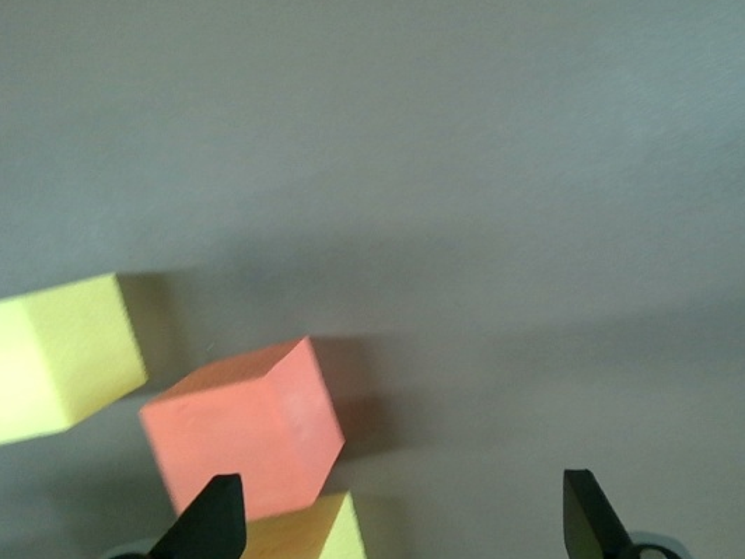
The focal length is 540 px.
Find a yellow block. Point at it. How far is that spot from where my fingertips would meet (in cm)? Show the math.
Where the fingertips would meet: at (404, 481), depth ≈ 16.4 cm
Yellow block: at (65, 357), depth ≈ 23.9 cm
Ahead = object depth − fingertip depth = 23.9 − 16.4 = 7.5 cm
Right of the fingertips ≈ -15.6 cm
Down from the fingertips ≈ -2.7 cm
Straight-line distance = √(ahead² + right² + down²) = √(7.5² + (-15.6)² + (-2.7)²) = 17.5 cm
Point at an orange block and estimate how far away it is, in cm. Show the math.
Position in the image: (251, 415)
Edge pixels: (160, 468), (333, 410)
Size in pixels = √((333 − 160)² + (468 − 410)²) = 182 px
Physical size ≈ 8.1 cm
Depth = focal length × physical size / size in pixels = 540 × 8.1 / 182 = 24.0 cm
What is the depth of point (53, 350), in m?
0.234
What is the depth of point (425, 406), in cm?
28.2
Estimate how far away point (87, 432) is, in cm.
29.7
